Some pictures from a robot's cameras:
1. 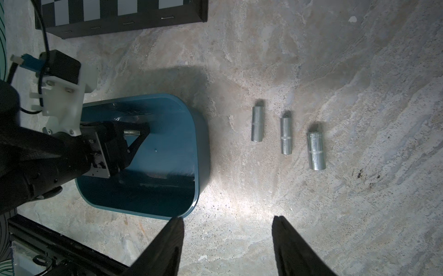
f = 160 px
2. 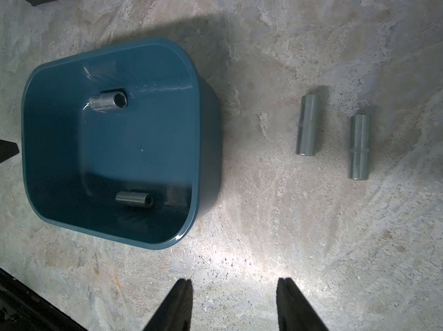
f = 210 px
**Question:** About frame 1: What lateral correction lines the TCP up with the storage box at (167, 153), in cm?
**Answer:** 10.4 to the left

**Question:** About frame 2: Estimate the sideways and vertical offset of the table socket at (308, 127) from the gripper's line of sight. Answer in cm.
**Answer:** 6.3 to the right, 4.2 up

